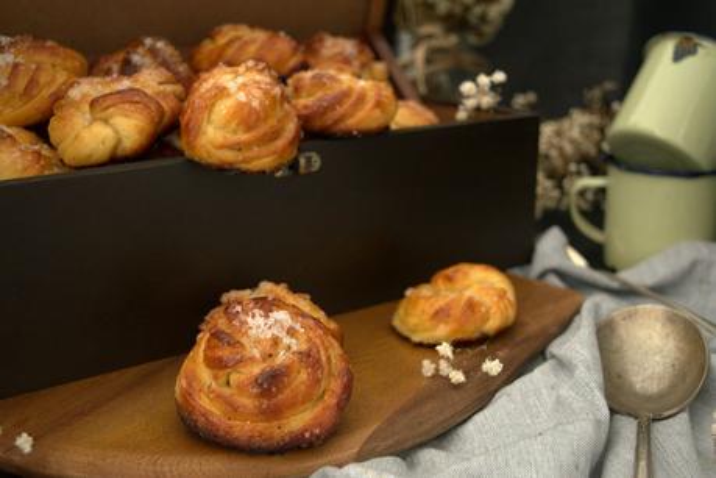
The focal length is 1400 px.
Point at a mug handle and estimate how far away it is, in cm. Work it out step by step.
Pixel: (577, 213)
Edge pixels: (584, 178), (591, 239)
Size in pixels = sqrt((591 - 584)^2 + (239 - 178)^2) = 61 px
Real size: about 4.5 cm
Distance = focal length * real size / size in pixels = 1400 * 4.5 / 61 = 103.3 cm
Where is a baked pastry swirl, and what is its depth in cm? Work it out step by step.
Pixel: (262, 377)
Edge pixels: (180, 374), (351, 381)
Size in pixels = sqrt((351 - 180)^2 + (381 - 374)^2) = 171 px
Real size: about 9.0 cm
Distance = focal length * real size / size in pixels = 1400 * 9.0 / 171 = 73.7 cm
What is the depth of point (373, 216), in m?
0.885
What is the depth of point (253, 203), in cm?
83.4
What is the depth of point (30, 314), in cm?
77.8
